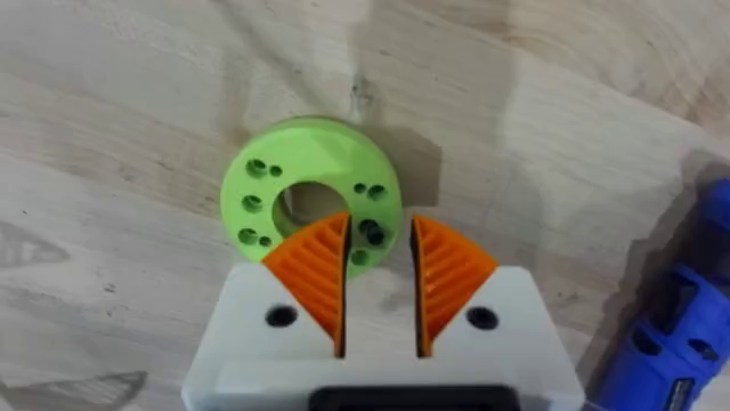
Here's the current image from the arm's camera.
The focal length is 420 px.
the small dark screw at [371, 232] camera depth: 8.7 inches
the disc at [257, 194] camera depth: 7.8 inches
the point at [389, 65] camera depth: 7.6 inches
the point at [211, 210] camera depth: 9.0 inches
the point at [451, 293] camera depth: 4.9 inches
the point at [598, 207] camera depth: 9.0 inches
